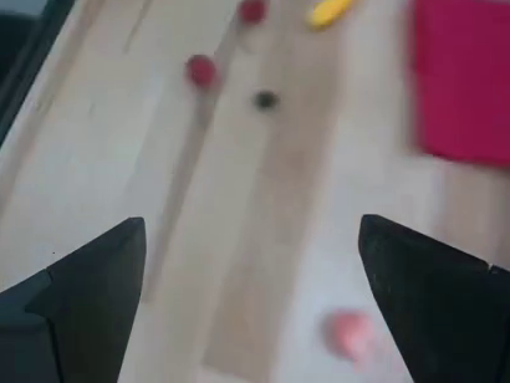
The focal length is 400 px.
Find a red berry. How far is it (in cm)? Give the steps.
Pixel: (202, 67)
Edge pixels: (190, 58), (213, 82)
Apparent span = √((213 − 190)² + (82 − 58)²) = 33 px
Real span ≈ 2.6 cm
Depth = focal length × real span / apparent span = 400 × 2.6 / 33 = 31.5 cm
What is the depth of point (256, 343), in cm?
26.5
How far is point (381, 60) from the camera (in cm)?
33.6
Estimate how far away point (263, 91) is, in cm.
31.4
